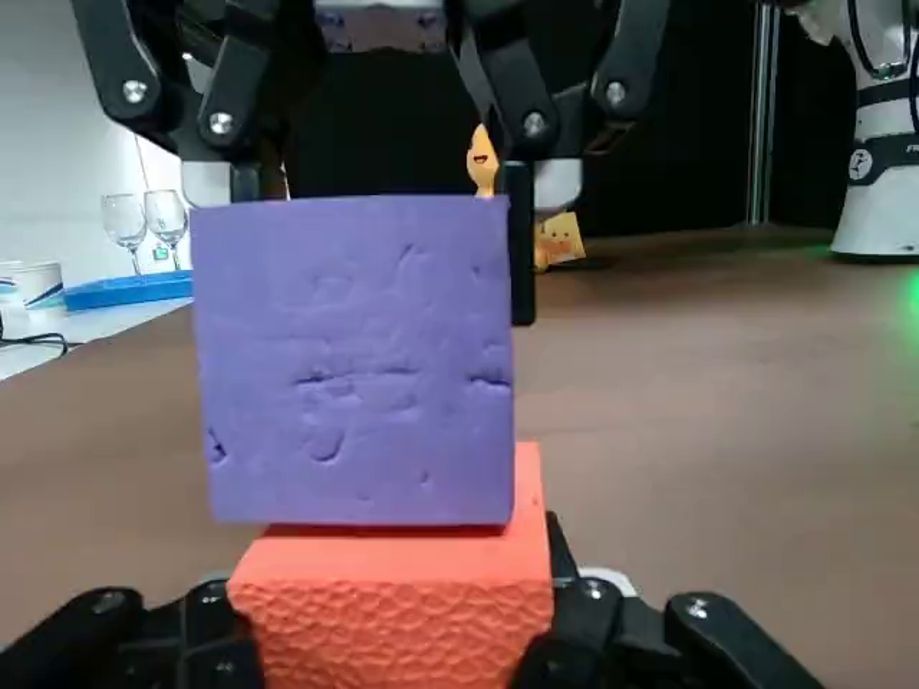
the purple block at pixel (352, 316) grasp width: 5 centimetres
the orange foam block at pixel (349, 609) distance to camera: 10 centimetres
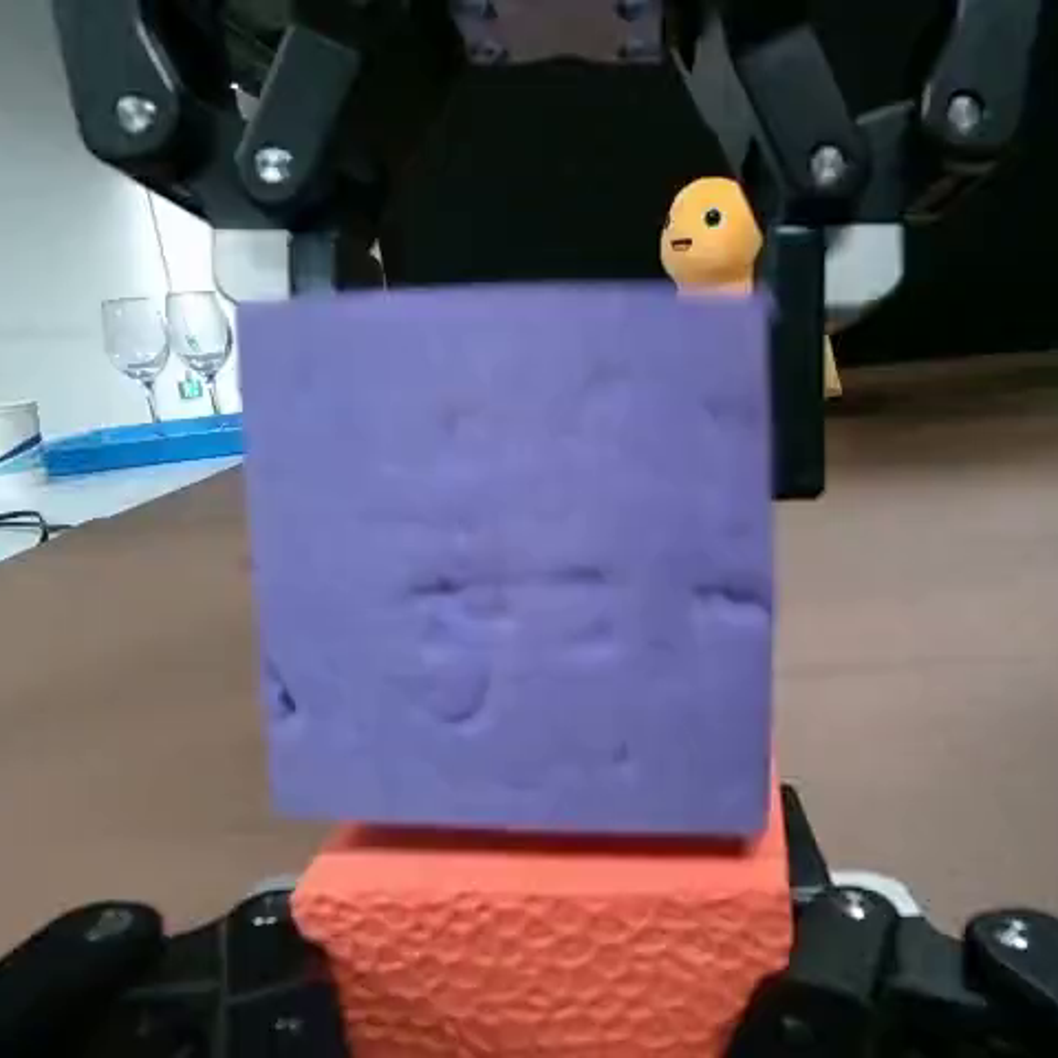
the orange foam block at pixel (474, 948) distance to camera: 10 centimetres
